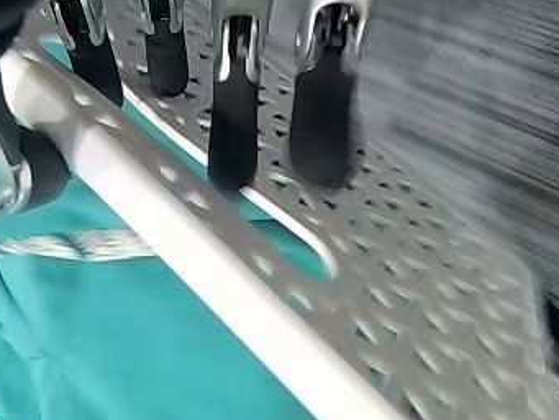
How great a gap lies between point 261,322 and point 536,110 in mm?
647

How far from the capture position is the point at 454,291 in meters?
0.128

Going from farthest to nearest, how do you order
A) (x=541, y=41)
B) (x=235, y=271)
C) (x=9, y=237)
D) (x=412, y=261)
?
(x=541, y=41), (x=9, y=237), (x=412, y=261), (x=235, y=271)

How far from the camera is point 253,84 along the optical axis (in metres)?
0.133

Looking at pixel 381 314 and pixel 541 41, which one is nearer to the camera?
pixel 381 314

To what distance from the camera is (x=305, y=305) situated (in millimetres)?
95

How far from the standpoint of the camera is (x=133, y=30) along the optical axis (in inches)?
6.00

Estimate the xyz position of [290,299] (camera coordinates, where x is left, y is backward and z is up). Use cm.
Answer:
(-0.2, -9.4, -1.6)

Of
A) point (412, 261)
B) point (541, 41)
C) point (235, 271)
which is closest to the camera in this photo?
point (235, 271)

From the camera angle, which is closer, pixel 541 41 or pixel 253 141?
pixel 253 141

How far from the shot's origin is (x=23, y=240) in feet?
0.573

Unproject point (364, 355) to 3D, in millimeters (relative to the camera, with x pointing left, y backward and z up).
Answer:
(-14, -94, -24)

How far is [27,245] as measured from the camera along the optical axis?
17.6 cm

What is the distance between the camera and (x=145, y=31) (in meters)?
0.149

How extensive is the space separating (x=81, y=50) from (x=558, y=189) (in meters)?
0.668

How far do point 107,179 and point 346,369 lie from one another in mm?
53

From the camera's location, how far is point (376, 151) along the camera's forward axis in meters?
0.159

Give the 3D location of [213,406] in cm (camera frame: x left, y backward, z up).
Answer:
(2.5, -19.3, -7.1)

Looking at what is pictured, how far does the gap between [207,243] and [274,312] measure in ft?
0.053

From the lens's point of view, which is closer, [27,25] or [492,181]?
[27,25]

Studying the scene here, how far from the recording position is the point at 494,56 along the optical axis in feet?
2.123

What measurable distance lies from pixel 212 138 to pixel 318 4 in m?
0.044

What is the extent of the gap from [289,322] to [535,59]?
634 mm
